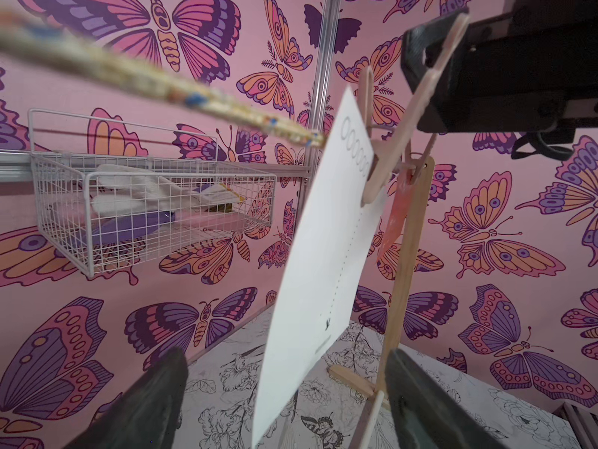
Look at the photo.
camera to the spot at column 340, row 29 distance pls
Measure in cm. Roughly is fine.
74
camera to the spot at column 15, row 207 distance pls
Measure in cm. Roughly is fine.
29
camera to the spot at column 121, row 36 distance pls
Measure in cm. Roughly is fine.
34
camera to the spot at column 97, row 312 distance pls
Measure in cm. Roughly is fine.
39
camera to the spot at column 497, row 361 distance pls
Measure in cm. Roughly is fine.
67
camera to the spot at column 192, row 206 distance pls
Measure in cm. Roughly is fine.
33
